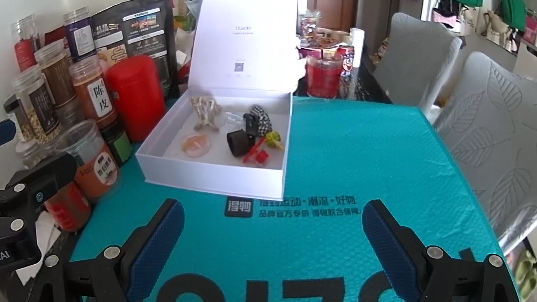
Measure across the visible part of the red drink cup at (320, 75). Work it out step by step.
Real span: about 7.7 cm
Edges: (307, 75), (340, 75)
Span in the image = 340 - 307 = 33 px
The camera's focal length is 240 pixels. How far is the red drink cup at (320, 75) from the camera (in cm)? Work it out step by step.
Depth = focal length * real span / span in the image = 240 * 7.7 / 33 = 56.0 cm
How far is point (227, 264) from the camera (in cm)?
24.7
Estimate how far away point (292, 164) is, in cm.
38.5
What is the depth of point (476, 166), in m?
0.404
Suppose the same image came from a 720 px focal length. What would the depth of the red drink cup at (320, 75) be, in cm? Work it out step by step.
Depth = focal length * real span / span in the image = 720 * 7.7 / 33 = 168.0 cm
